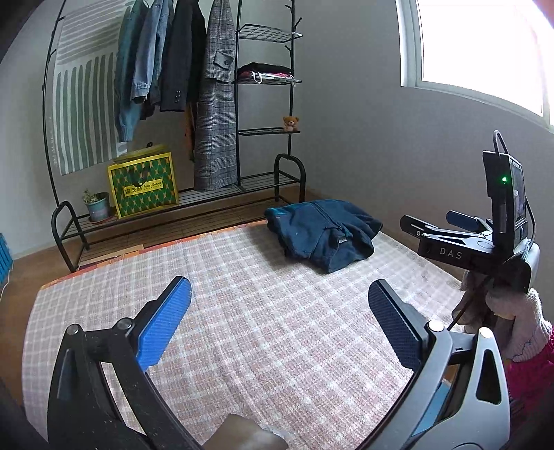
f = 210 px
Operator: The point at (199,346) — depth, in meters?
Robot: 0.305 meters.
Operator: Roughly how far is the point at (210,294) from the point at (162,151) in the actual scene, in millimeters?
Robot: 815 millimeters.
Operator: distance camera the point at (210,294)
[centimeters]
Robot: 41.3 centimeters.
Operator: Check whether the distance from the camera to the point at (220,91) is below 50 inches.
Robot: Yes.
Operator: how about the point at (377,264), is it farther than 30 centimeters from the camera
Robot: Yes.
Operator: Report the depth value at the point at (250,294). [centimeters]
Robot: 42.1 centimeters.
